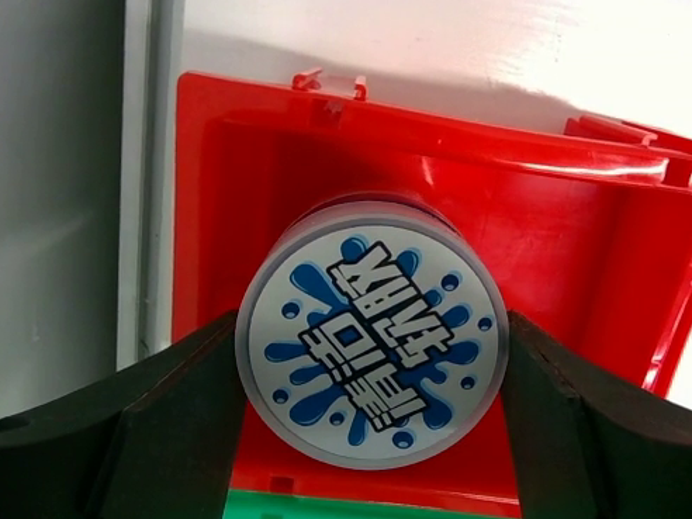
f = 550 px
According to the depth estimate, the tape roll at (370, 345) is 5.0 in from the camera.
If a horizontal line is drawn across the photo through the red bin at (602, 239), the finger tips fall below it.
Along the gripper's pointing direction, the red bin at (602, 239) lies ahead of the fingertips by 2.6 in.
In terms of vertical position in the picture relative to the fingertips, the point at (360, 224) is further up.
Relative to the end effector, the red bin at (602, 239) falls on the right.
